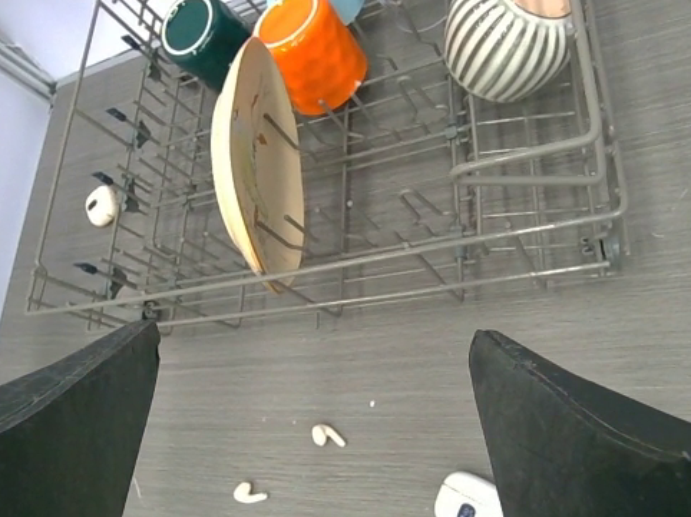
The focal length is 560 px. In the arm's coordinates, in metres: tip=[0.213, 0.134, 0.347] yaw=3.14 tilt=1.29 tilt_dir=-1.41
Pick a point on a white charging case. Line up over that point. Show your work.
White charging case: pixel (468, 506)
Going straight down, the gripper lands at: (531, 444)
Error right in the picture ~ -0.046 m
Error up in the picture ~ -0.044 m
Picture right, in the arm's axes = (cos(yaw), sin(yaw)) = (cos(3.14), sin(3.14)) = (-1.000, 0.002)
Picture up, in the arm's axes = (-sin(yaw), cos(yaw)) = (-0.002, -1.000)
Move = error right * picture right + error up * picture up = -0.046 * (-1.000, 0.002) + (-0.044) * (-0.002, -1.000) = (0.046, 0.044) m
New position = tip + move = (0.213, 0.134) + (0.046, 0.044) = (0.259, 0.178) m
Length of the move = sqrt(0.046**2 + 0.044**2) = 0.064 m
Lined up before moving (within 0.02 m)? 0.064 >= 0.02, so no
